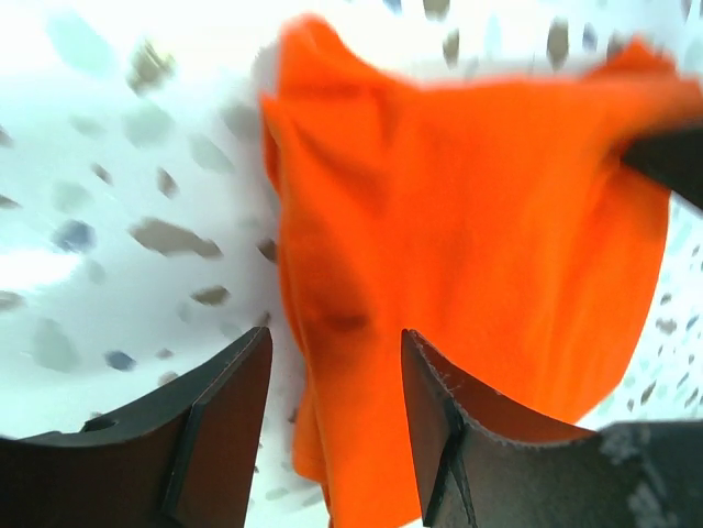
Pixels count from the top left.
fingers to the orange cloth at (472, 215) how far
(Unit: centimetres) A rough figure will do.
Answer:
roughly 7 centimeters
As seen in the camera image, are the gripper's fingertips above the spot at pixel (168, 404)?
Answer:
yes
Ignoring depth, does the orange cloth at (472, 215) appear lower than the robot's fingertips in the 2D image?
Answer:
no
